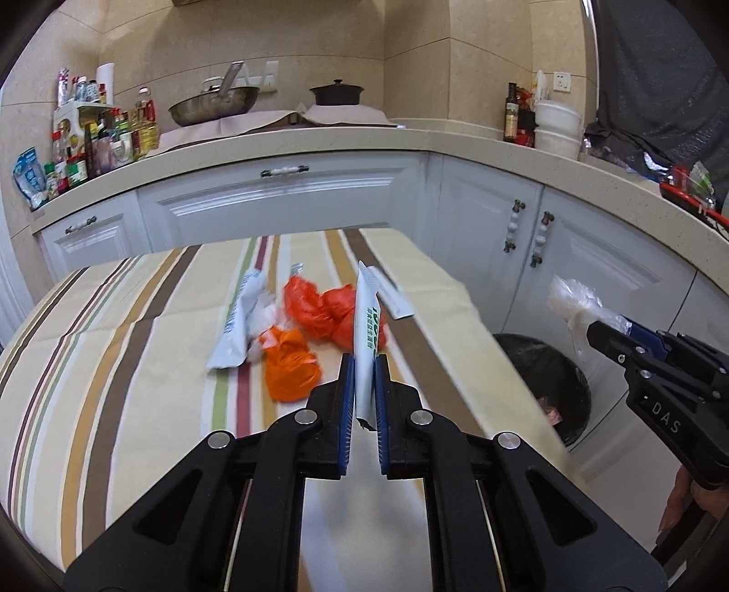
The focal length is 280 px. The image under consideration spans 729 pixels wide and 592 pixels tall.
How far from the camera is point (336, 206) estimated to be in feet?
2.380

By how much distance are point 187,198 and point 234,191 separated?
0.410ft

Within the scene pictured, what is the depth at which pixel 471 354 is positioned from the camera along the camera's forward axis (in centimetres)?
23.4

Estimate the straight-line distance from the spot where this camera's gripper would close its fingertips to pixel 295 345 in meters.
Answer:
0.084

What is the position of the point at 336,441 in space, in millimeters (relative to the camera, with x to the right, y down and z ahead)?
(-8, 41, 72)

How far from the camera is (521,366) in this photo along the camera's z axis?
500 mm

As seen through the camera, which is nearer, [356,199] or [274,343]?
[274,343]

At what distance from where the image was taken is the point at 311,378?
18.6 centimetres

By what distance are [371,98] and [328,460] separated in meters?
1.379

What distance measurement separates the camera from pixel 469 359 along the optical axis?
22.9 cm

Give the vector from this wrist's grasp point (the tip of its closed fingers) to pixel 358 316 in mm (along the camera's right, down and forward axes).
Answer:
(-3, -24, 2)

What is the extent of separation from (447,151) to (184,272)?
2.149 feet

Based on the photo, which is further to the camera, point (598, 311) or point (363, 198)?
point (363, 198)

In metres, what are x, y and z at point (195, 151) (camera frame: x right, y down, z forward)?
(-0.388, -0.324, 0.493)

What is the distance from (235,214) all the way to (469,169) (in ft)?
1.932

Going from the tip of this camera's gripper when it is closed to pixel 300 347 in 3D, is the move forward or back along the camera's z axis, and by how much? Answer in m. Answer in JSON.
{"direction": "forward", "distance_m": 0.070}

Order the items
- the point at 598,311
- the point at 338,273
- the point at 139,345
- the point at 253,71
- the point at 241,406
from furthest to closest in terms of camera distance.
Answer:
the point at 253,71, the point at 338,273, the point at 139,345, the point at 241,406, the point at 598,311

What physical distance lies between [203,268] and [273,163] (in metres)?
0.364

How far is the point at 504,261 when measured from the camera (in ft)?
1.917

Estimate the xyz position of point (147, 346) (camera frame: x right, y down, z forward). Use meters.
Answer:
(-0.227, 0.054, 0.224)

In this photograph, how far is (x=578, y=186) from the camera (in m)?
0.339

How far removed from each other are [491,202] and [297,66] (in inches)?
38.94

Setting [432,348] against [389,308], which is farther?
[389,308]

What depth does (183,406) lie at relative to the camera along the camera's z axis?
176 mm

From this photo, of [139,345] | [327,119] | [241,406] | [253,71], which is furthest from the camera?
[253,71]

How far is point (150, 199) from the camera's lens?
1.666 ft

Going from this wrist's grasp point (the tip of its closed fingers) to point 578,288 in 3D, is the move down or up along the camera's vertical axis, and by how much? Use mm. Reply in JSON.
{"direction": "up", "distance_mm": 39}
